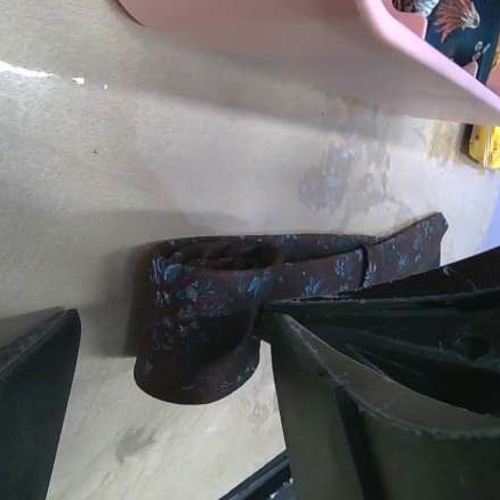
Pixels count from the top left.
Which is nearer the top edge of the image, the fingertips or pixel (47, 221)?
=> pixel (47, 221)
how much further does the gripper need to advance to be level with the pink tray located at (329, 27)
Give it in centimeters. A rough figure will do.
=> 2 centimeters
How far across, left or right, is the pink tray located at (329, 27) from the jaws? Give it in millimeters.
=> 37 millimeters right
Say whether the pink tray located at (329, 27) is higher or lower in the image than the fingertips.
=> higher
